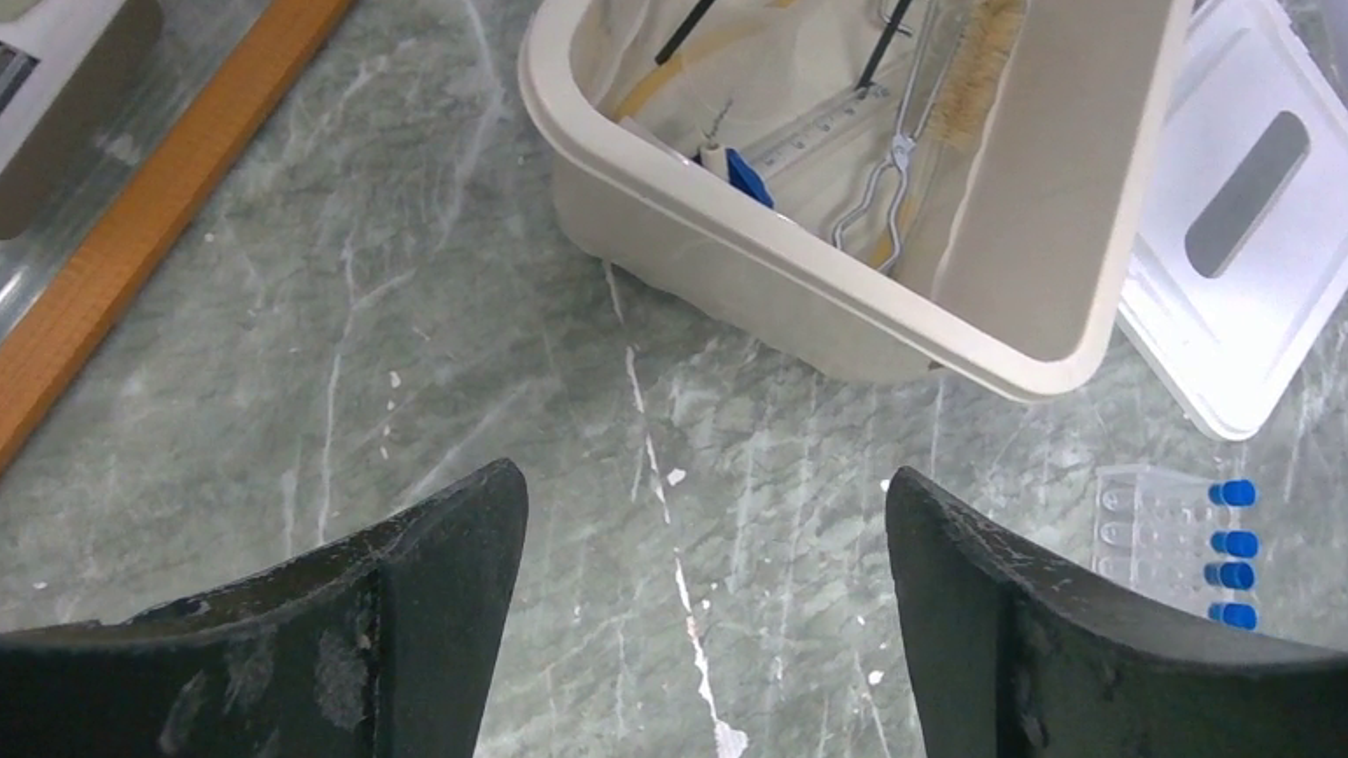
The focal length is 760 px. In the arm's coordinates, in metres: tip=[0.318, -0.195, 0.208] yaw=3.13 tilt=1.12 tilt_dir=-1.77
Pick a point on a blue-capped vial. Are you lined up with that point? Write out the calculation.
Blue-capped vial: at (1235, 543)
Spot straight below the gripper: (557, 506)
Gap right in the picture ≈ 0.305 m
Gap up in the picture ≈ -0.014 m
Picture right, in the arm's axes = (cos(yaw), sin(yaw)) = (cos(3.13), sin(3.13)) = (-1.000, 0.012)
Picture up, in the arm's axes = (-sin(yaw), cos(yaw)) = (-0.012, -1.000)
Move = gap right * picture right + gap up * picture up = 0.305 * (-1.000, 0.012) + (-0.014) * (-0.012, -1.000) = (-0.305, 0.018) m
Goal = tip + move = (0.318, -0.195) + (-0.305, 0.018) = (0.013, -0.177) m
Length of the move = sqrt((-0.305)^2 + 0.018^2) = 0.306 m
Lined up (within 0.02 m)? 0.306 >= 0.02, so no
